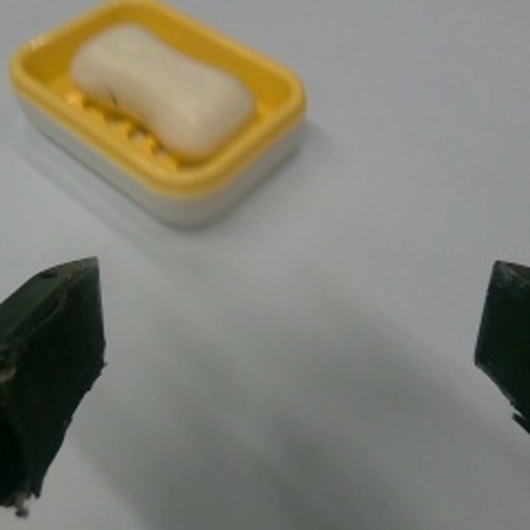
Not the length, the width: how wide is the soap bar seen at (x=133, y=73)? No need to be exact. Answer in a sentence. The true width of the soap bar seen at (x=133, y=73) is 4 cm.
